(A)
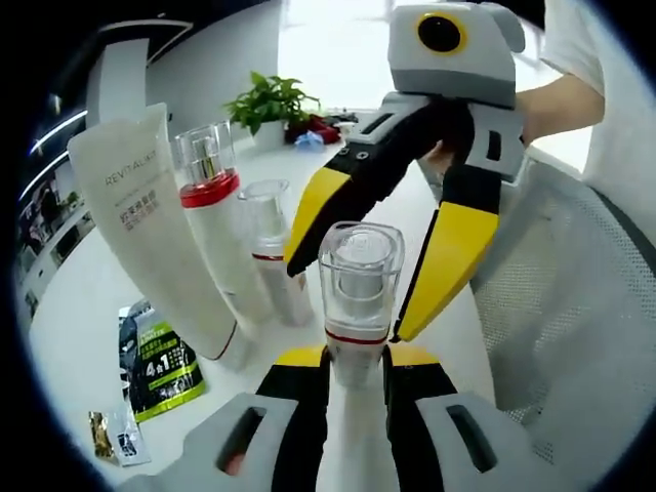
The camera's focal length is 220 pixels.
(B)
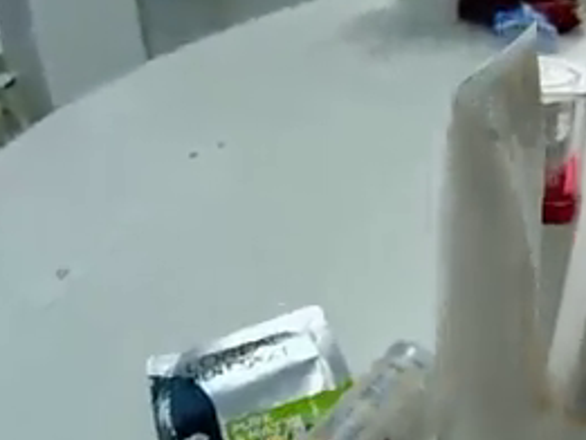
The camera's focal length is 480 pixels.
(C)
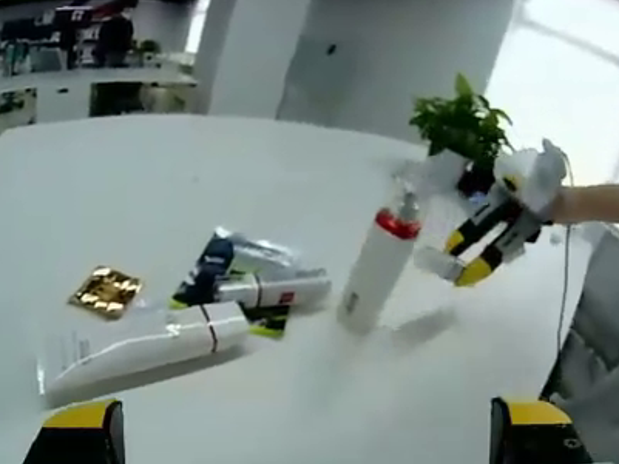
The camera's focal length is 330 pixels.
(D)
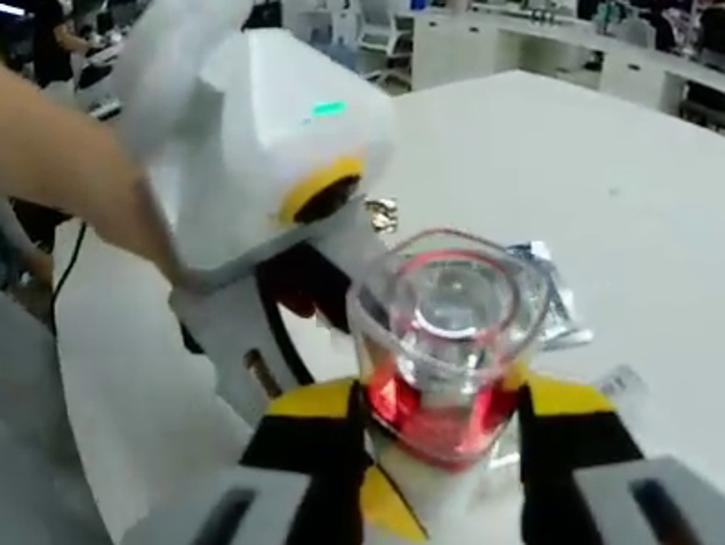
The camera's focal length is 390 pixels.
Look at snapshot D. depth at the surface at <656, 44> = 91.2 inches
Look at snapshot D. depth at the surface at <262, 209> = 3.6 inches
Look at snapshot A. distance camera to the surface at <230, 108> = 27.3 inches
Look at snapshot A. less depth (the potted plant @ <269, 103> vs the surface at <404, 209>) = The surface at <404, 209>
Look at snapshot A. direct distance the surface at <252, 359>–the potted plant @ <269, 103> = 33.9 inches
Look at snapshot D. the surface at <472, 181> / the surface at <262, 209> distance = 15.4 inches
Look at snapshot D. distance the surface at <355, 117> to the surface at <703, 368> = 12.1 inches
